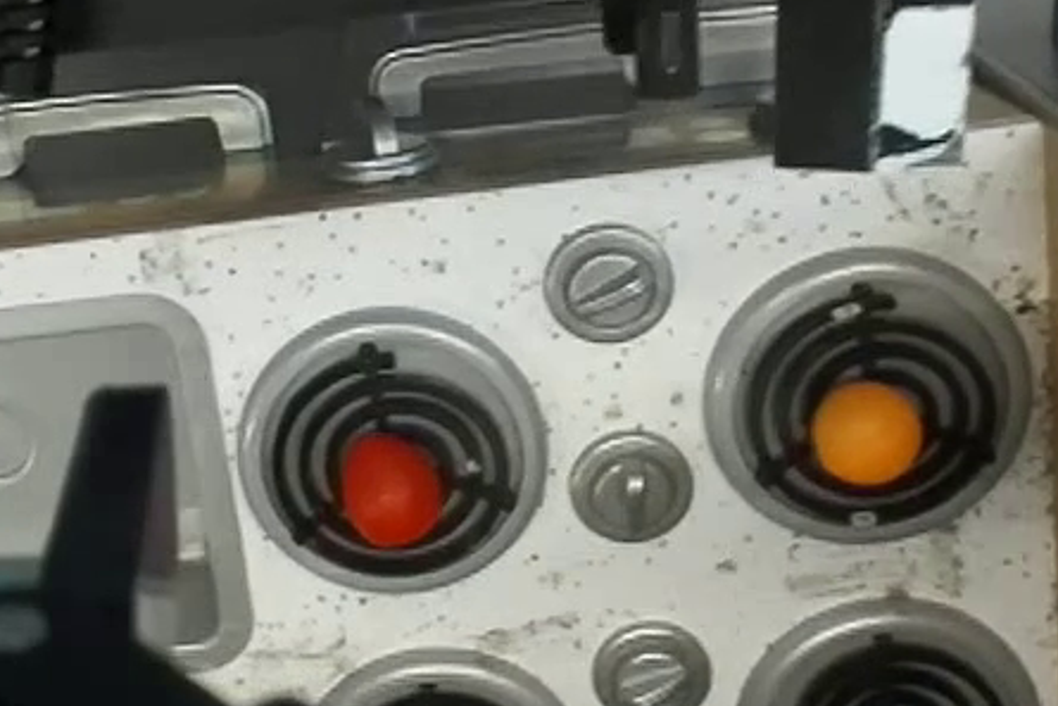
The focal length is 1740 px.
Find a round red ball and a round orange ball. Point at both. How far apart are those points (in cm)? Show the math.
Round red ball: at (393, 488), depth ≈ 71.7 cm
Round orange ball: at (868, 429), depth ≈ 70.3 cm
Gap across the image ≈ 19.3 cm
Depth gap = 71.7 - 70.3 = 1.4 cm
Distance = sqrt(gap across the image^2 + depth gap^2) = sqrt(19.3^2 + 1.4^2) = 19.4 cm
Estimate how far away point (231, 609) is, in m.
0.785
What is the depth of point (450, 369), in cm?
73.3
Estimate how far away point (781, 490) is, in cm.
74.0
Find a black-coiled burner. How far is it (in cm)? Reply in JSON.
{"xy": [364, 391], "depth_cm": 73.7}
